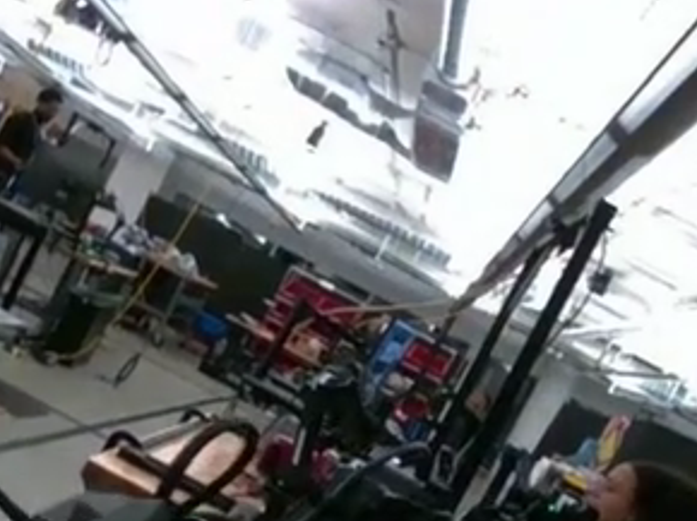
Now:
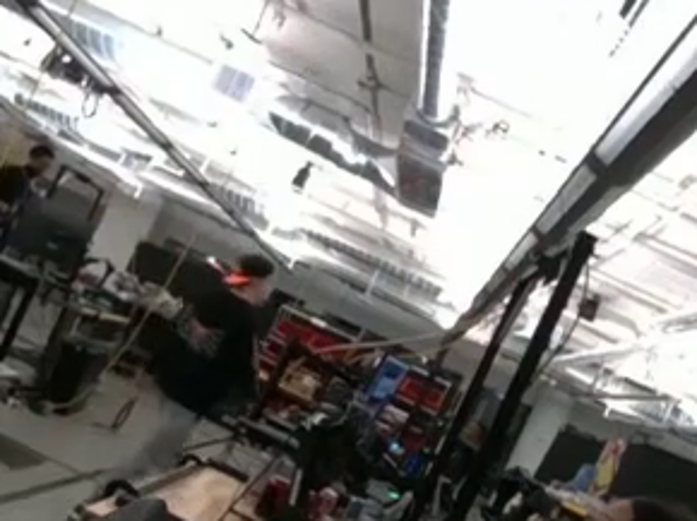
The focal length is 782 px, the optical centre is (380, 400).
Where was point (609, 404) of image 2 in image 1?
[614, 380]
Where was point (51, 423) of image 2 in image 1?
[56, 374]
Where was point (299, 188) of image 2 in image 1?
[312, 147]
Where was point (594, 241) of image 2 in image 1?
[613, 211]
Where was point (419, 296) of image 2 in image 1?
[428, 263]
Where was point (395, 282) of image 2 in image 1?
[406, 247]
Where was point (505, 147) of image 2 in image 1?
[525, 113]
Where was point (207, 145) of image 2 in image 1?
[222, 98]
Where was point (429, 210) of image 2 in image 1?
[443, 174]
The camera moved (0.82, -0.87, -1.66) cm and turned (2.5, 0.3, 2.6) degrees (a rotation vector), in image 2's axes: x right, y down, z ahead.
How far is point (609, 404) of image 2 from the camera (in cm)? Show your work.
In image 1: (614, 380)
Lens distortion: small
With the camera's turn undone = (614, 380) rotated by (-2.5, -0.3, -2.6) degrees = (609, 404)
Disparity in x = 609 − 609 = 0 px, too small to triangulate
Estimated depth ≈ 571.3 cm
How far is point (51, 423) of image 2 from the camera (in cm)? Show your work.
In image 1: (56, 374)
Lens distortion: small
With the camera's turn undone = (56, 374) rotated by (-2.5, -0.3, -2.6) degrees = (51, 423)
Disparity in x = 51 − 51 = 0 px, too small to triangulate
Estimated depth ≈ 542.7 cm
